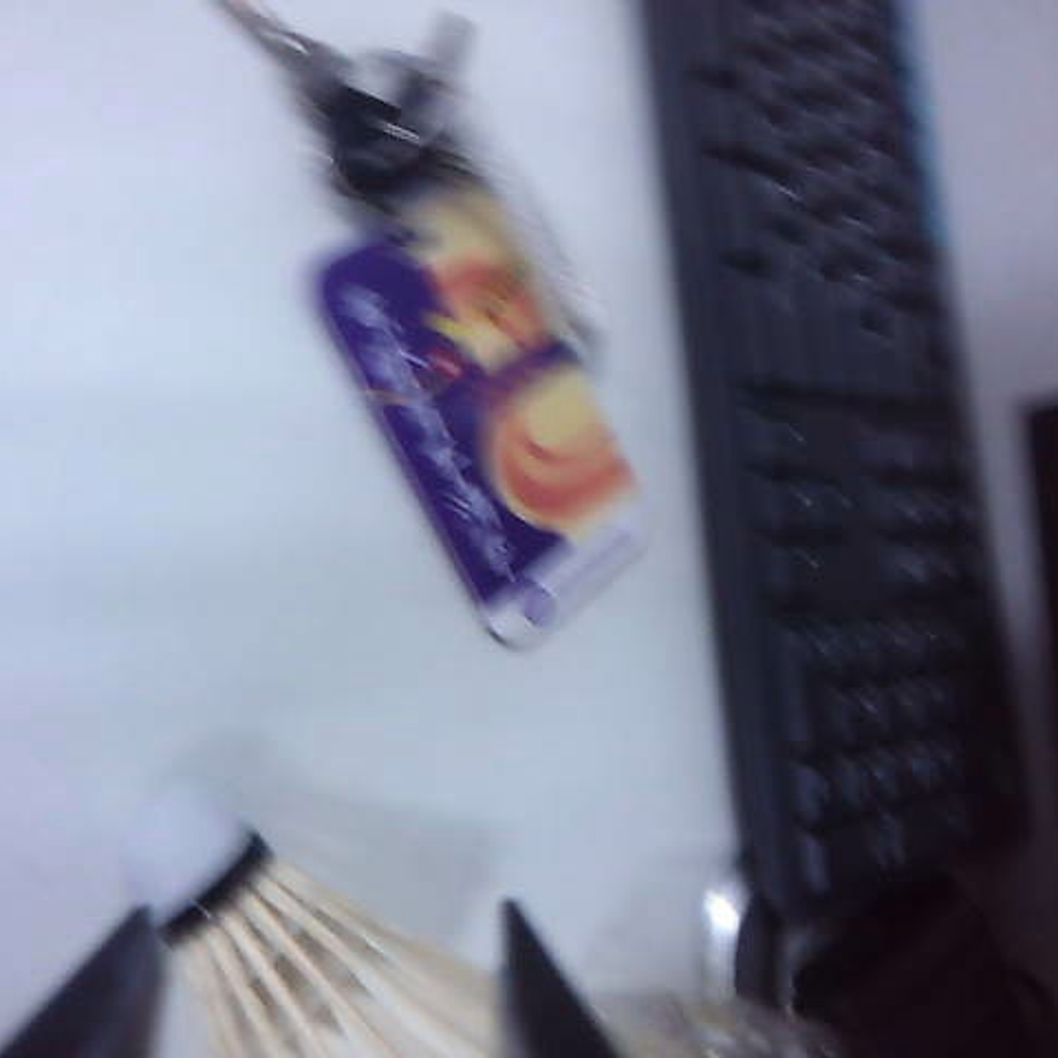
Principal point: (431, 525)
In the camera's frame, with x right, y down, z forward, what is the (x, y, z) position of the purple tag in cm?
1.1, -1.9, 26.4
